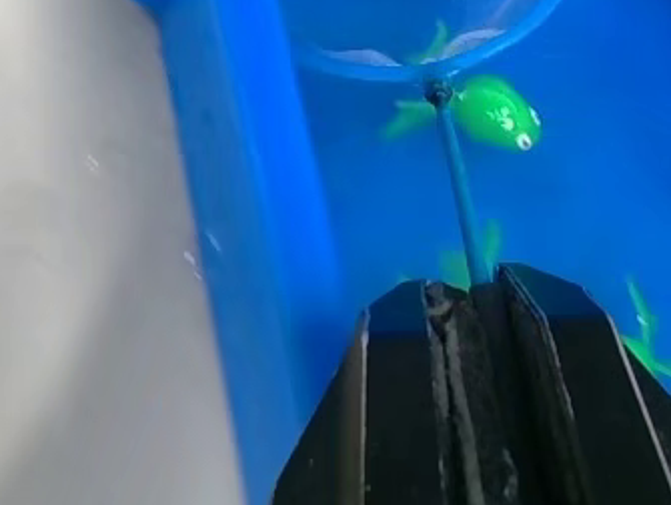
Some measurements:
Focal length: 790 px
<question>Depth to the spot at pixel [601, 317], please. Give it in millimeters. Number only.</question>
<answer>71</answer>
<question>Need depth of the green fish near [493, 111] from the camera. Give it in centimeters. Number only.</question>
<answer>19.6</answer>
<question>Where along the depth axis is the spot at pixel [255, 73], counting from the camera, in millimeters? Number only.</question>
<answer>123</answer>
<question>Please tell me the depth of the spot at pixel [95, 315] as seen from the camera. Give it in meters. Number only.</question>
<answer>0.176</answer>
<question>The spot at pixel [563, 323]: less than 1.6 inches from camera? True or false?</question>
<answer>False.</answer>
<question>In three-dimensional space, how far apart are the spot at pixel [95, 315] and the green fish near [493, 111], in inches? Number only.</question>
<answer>4.2</answer>
